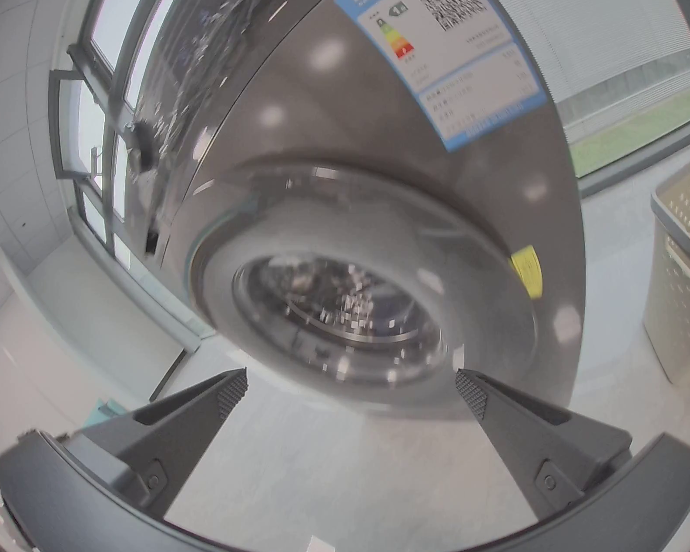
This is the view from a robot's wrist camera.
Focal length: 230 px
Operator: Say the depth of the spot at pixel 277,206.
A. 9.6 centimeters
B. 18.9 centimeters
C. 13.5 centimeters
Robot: B.
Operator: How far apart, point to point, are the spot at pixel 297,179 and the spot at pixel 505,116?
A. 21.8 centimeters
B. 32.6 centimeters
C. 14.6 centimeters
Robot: C.
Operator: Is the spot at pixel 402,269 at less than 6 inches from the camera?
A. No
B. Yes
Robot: A.
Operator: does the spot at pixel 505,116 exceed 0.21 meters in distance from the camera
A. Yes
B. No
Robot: B.
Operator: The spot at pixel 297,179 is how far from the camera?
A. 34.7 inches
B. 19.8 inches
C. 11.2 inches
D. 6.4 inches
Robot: D.
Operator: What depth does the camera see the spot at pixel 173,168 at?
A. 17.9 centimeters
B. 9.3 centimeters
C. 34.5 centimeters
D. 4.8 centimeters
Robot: A.
